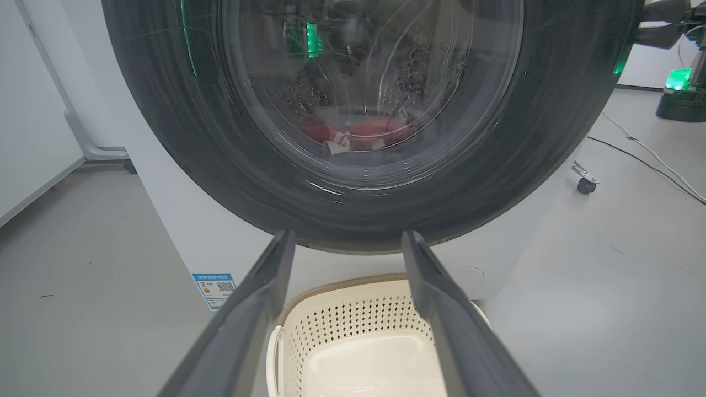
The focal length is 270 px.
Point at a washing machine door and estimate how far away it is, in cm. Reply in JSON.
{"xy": [165, 138], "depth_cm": 26.6}
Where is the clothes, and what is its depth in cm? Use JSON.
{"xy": [364, 132], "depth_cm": 40.1}
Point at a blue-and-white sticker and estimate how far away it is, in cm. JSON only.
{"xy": [214, 289], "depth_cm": 45.0}
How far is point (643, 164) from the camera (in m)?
1.103
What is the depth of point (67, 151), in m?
0.808
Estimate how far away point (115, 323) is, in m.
0.491
